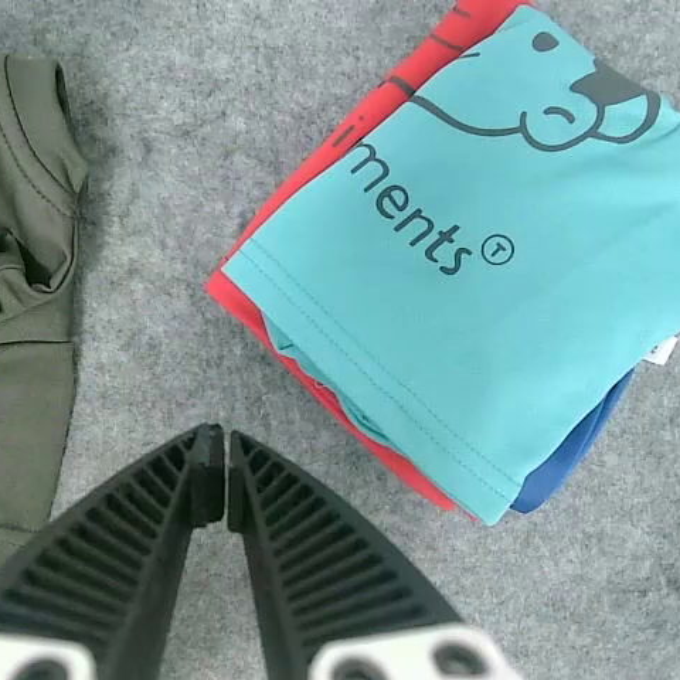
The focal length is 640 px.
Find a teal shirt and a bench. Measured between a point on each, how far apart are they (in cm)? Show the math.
Teal shirt: pixel (539, 312), depth ≈ 23.1 cm
Bench: pixel (156, 142), depth ≈ 28.3 cm
Gap across the image ≈ 16.6 cm
Depth gap = 28.3 − 23.1 = 5.2 cm
Distance = √(gap across the image² + depth gap²) = √(16.6² + 5.2²) = 17.4 cm
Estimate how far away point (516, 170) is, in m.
0.239
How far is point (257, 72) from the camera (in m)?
0.289
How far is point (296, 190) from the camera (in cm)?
25.2
